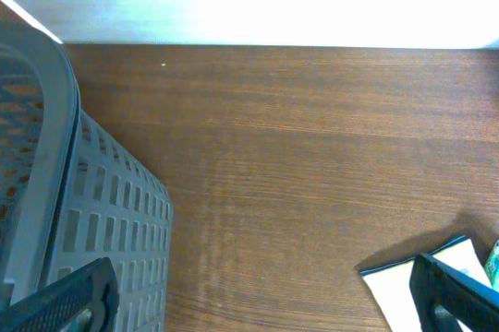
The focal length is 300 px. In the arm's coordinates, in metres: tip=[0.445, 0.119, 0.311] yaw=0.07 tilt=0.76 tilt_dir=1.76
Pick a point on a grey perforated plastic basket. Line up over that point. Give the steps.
Grey perforated plastic basket: at (70, 204)
Going straight down, the gripper lands at: (292, 263)
Gap right in the image: about -0.134 m
Gap up in the image: about 0.037 m
Image right, in the arm's axes = (cos(yaw), sin(yaw)) = (cos(0.07), sin(0.07)) = (0.998, 0.070)
Image up, in the arm's axes = (-sin(yaw), cos(yaw)) = (-0.070, 0.998)
Move = gap right * image right + gap up * image up = -0.134 * (0.998, 0.070) + 0.037 * (-0.070, 0.998) = (-0.136, 0.028) m
Target = tip + move = (0.445, 0.119) + (-0.136, 0.028) = (0.309, 0.147) m
Distance to move = sqrt((-0.136)^2 + 0.028^2) = 0.139 m
Lined up before moving (within 0.02 m)? 0.139 >= 0.02, so no
